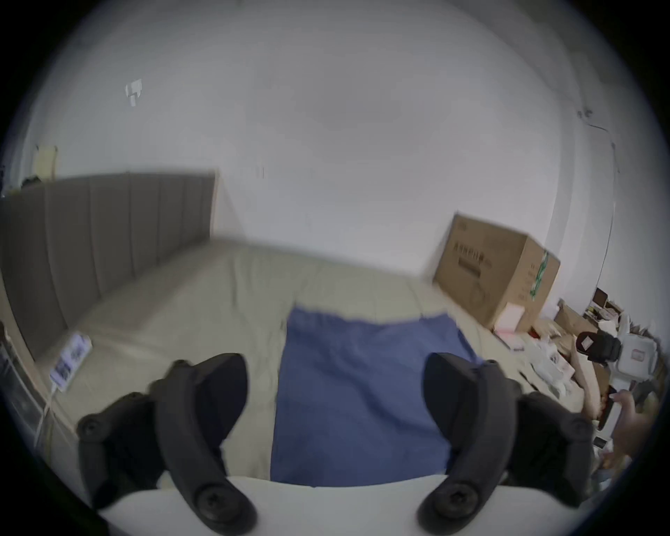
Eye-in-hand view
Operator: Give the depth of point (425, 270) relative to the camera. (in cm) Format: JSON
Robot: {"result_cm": 127.1}
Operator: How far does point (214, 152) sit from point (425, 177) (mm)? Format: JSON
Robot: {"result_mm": 1366}
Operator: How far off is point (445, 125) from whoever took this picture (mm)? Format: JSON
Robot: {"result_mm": 1021}
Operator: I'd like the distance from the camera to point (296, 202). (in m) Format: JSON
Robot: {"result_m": 1.103}
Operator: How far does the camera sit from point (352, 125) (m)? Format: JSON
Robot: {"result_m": 1.009}
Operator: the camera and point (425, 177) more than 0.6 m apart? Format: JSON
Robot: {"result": true}
